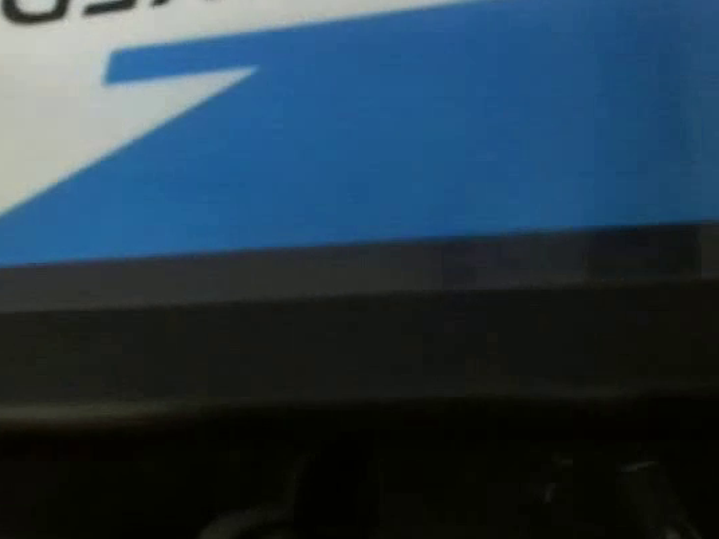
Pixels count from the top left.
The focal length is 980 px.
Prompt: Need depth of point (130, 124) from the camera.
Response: 15.3 centimeters

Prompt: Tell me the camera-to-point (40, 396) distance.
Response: 13.8 centimeters

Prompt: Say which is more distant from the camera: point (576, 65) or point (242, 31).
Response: Point (242, 31)

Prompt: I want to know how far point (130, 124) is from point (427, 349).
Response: 6.2 centimeters

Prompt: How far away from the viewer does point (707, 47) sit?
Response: 12.4 centimeters

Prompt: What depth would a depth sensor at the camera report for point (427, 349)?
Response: 12.0 centimeters

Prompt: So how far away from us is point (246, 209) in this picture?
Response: 13.9 centimeters

